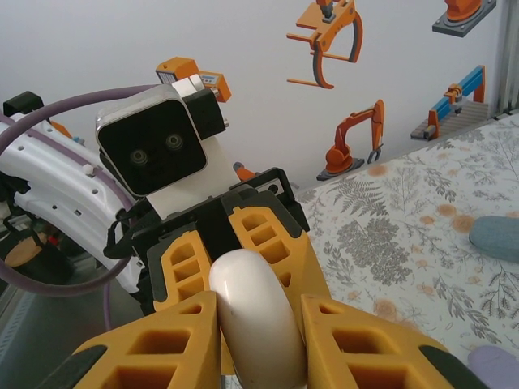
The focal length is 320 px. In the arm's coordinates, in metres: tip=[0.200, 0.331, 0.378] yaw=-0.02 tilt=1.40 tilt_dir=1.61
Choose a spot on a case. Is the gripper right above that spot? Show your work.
Case: pixel (255, 317)
Where the gripper would land: (262, 310)
Gap right in the picture ~ 0.000 m
Gap up in the picture ~ -0.006 m
Picture right, in the arm's axes = (cos(yaw), sin(yaw)) = (cos(-0.02), sin(-0.02)) = (1.000, -0.020)
Picture up, in the arm's axes = (-sin(yaw), cos(yaw)) = (0.020, 1.000)
Move = gap right * picture right + gap up * picture up = 0.000 * (1.000, -0.020) + (-0.006) * (0.020, 1.000) = (0.000, -0.006) m
New position = tip + move = (0.200, 0.331) + (0.000, -0.006) = (0.200, 0.325) m
Length of the move = sqrt(0.000**2 + (-0.006)**2) = 0.006 m
Lined up (within 0.02 m)? 0.006 < 0.02, so yes
